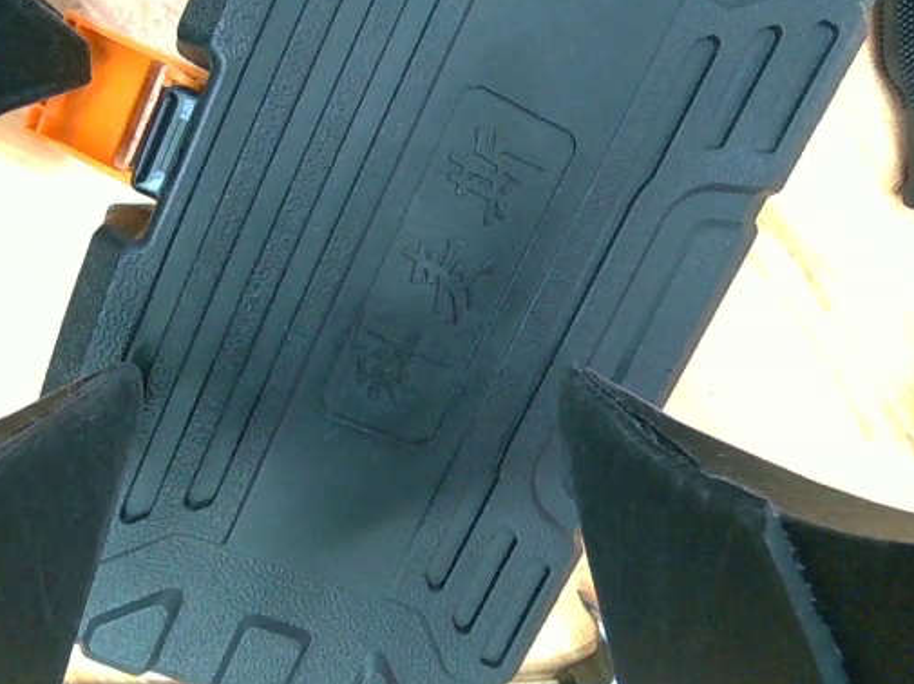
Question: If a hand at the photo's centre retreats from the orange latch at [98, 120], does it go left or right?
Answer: right

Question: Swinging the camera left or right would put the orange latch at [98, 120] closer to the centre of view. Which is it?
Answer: left

